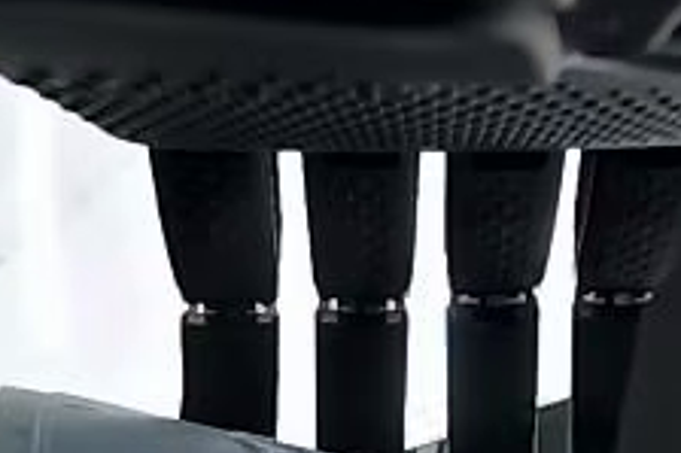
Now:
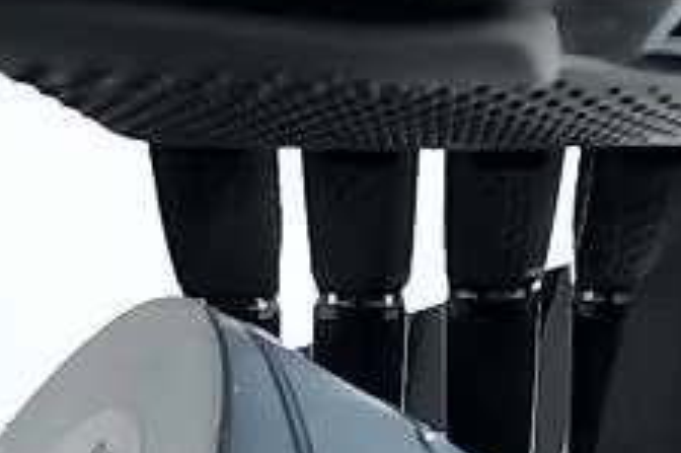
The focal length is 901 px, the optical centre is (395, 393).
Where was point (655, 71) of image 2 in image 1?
on the gripper
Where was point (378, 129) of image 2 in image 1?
on the gripper
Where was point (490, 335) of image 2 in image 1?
moved
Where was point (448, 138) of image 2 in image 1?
on the gripper
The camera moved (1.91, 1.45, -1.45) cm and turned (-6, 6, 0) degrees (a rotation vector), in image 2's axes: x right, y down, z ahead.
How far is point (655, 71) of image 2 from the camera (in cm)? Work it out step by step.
In image 1: it moves with the camera, so can't triangulate
Estimated depth: about 6.2 cm
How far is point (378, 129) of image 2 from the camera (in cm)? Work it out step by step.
In image 1: it moves with the camera, so can't triangulate
Estimated depth: about 7.9 cm
